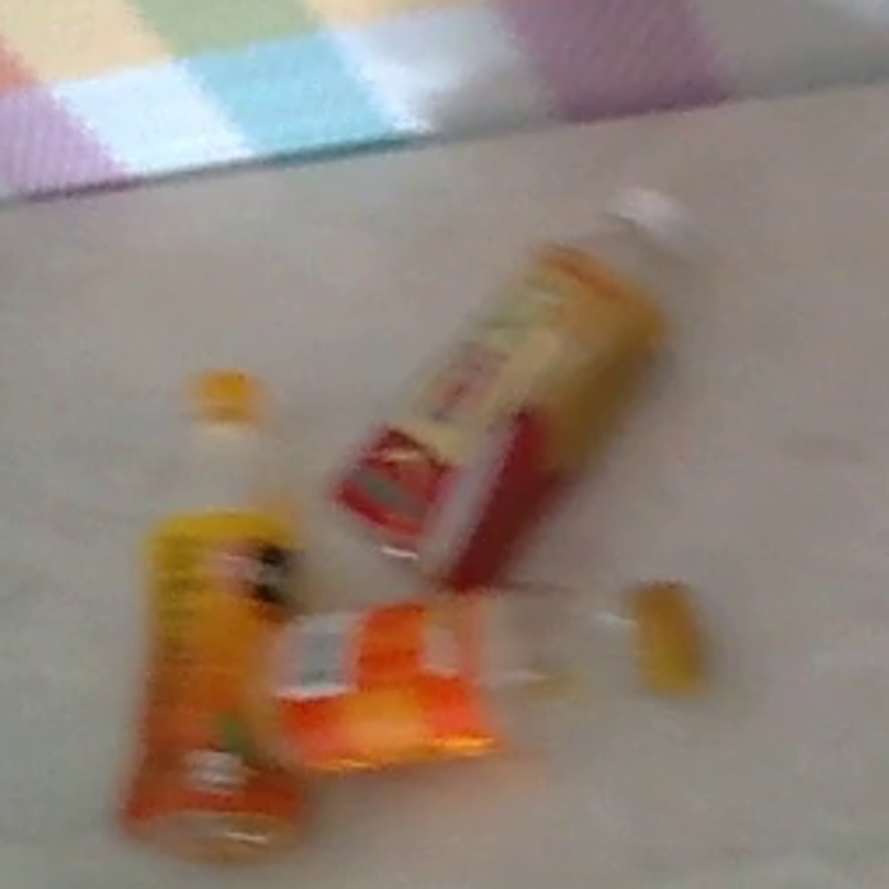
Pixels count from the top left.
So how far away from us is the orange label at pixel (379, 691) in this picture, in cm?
48.2 cm.
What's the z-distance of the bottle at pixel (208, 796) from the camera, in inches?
19.1 in.
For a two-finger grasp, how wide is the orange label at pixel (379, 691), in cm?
5.4 cm.
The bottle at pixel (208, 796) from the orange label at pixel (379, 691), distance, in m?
0.072 m.
